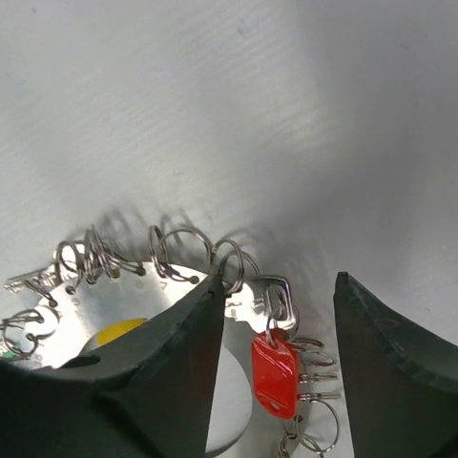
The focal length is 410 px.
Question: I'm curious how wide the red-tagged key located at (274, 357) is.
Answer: About 1.9 cm.

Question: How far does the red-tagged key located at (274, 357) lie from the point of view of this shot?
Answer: 16.8 cm, roughly.

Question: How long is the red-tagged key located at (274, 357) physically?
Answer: That's around 3.9 cm.

